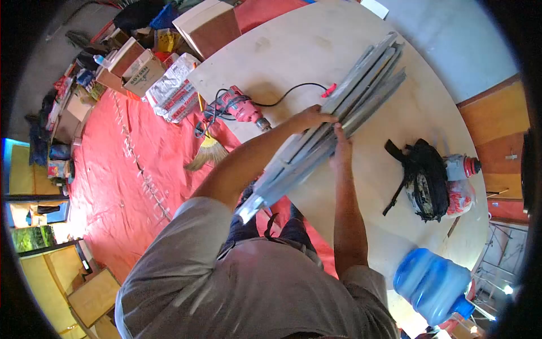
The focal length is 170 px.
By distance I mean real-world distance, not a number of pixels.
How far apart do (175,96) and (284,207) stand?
4.245ft

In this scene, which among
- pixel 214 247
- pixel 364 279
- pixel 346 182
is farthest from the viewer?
pixel 346 182

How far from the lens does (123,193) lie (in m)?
1.43

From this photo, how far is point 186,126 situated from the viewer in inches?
56.75

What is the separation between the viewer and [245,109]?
55.4cm

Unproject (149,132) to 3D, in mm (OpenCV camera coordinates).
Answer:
(-1282, -415, 1480)

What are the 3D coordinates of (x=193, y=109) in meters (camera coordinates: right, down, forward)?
(-0.705, -0.576, 1.419)

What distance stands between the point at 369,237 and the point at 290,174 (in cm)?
43.6

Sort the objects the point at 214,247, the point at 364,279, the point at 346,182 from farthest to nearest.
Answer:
the point at 346,182
the point at 364,279
the point at 214,247

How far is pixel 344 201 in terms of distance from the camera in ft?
1.40

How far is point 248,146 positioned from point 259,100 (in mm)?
332

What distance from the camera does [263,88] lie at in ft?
1.99

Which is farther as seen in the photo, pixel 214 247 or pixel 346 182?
pixel 346 182

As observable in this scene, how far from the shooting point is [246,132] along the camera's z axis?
0.62 meters

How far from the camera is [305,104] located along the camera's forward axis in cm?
61.4

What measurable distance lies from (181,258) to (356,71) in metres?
0.66

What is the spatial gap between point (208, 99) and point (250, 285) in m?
0.67

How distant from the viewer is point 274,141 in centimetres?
41.1

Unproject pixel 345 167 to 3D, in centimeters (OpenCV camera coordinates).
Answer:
(20.6, -1.3, 44.5)

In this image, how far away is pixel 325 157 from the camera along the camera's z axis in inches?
20.23

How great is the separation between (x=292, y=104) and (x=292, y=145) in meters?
0.21
